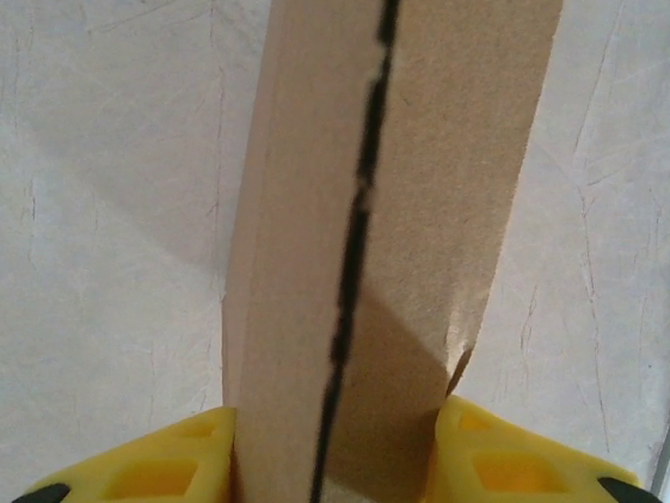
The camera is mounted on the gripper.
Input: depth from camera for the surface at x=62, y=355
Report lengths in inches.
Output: Somewhere near 8.2 inches.
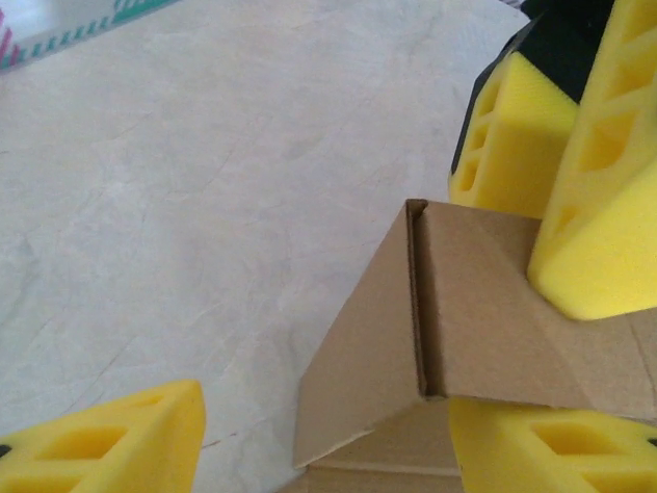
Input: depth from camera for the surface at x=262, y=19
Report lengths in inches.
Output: Somewhere near 14.6 inches.
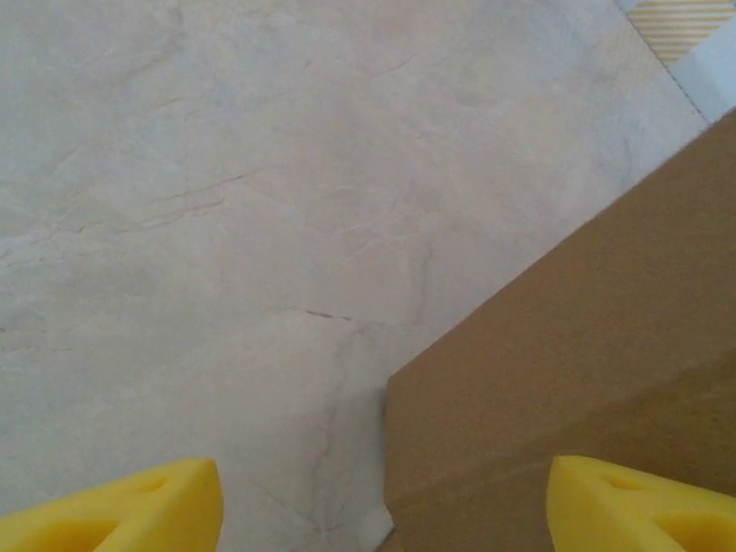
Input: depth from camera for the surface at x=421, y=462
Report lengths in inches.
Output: Somewhere near 5.4 inches.
